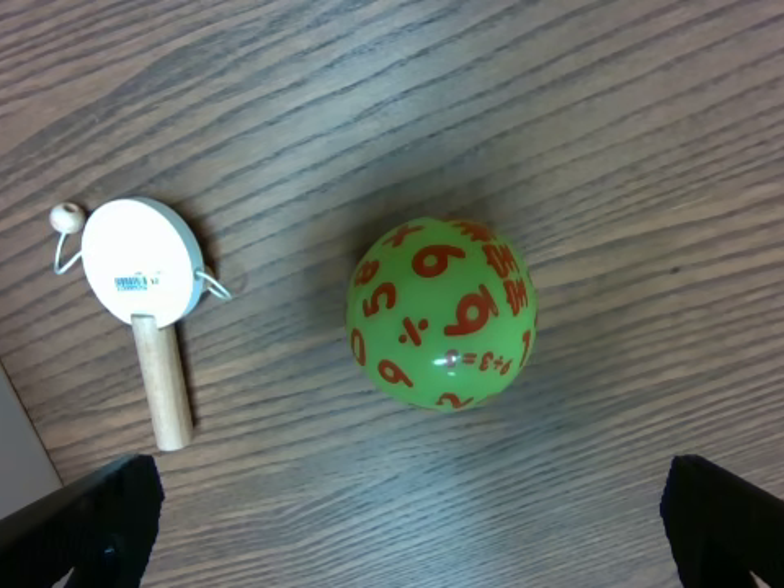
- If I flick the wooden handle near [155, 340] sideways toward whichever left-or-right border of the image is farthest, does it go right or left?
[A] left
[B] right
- B
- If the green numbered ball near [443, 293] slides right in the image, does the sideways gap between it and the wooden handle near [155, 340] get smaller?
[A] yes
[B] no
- B
